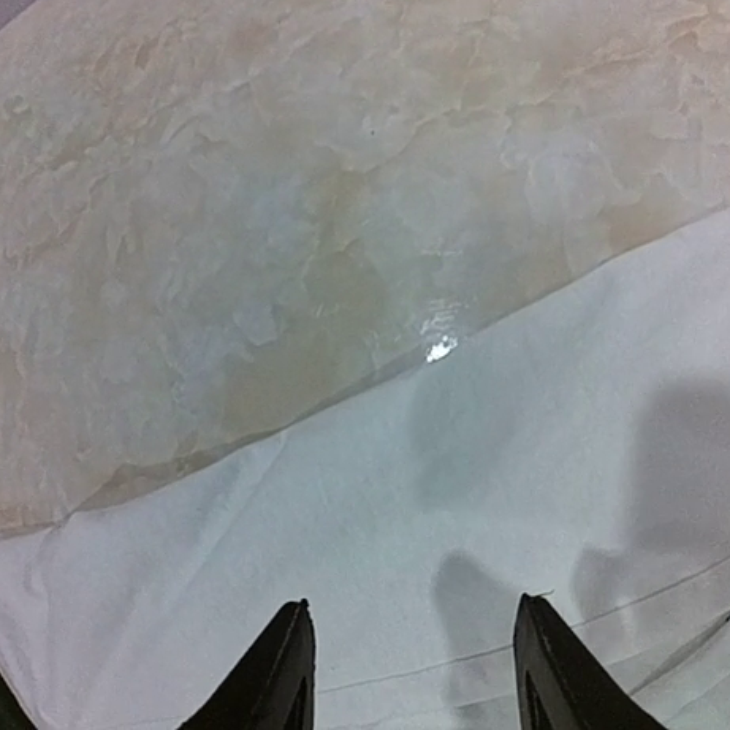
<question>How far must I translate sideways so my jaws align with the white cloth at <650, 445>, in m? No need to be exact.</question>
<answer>right 0.07</answer>
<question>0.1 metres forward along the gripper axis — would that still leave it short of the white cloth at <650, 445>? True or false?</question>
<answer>false</answer>
